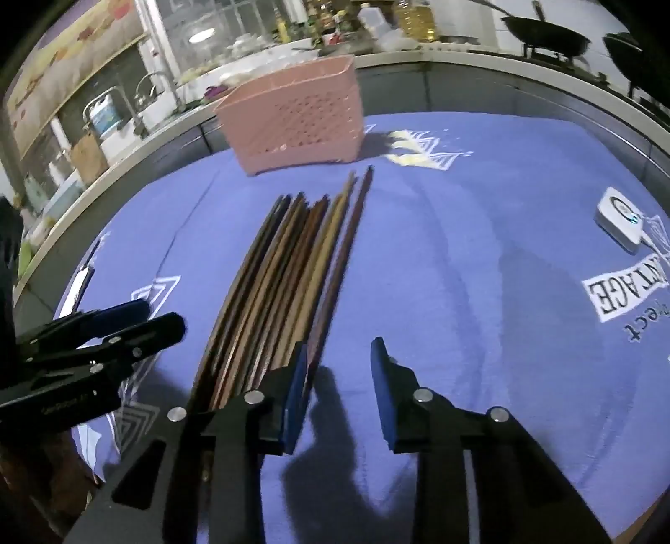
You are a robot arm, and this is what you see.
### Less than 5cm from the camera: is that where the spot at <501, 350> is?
No.

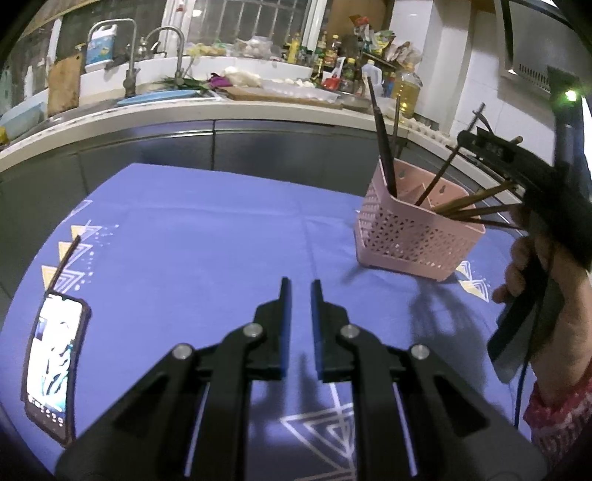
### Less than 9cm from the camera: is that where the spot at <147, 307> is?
No.

